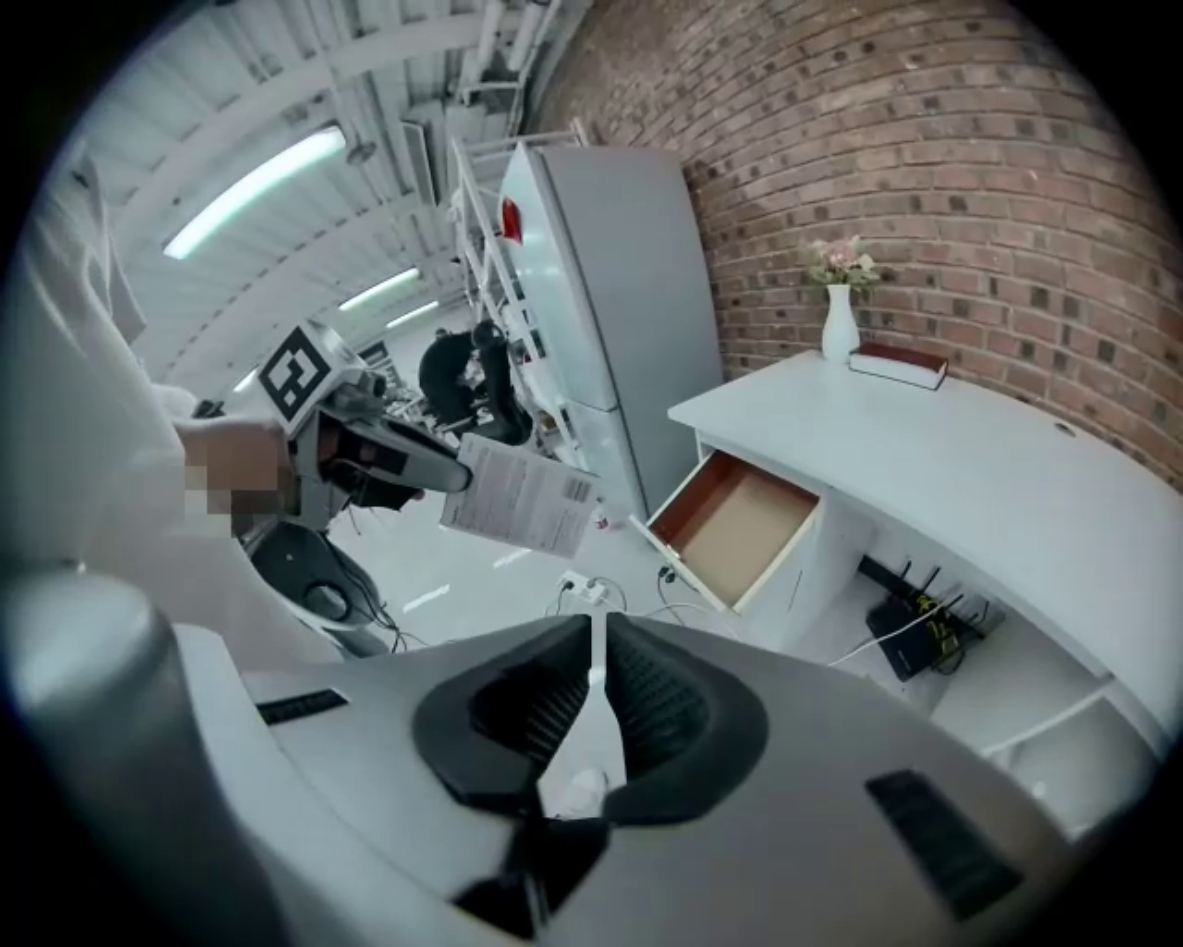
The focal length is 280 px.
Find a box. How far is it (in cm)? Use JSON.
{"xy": [522, 502], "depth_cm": 24.3}
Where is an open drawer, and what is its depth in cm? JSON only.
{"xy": [740, 528], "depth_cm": 62.9}
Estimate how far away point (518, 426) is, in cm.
204.6
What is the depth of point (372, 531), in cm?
248.7
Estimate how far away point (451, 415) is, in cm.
280.7
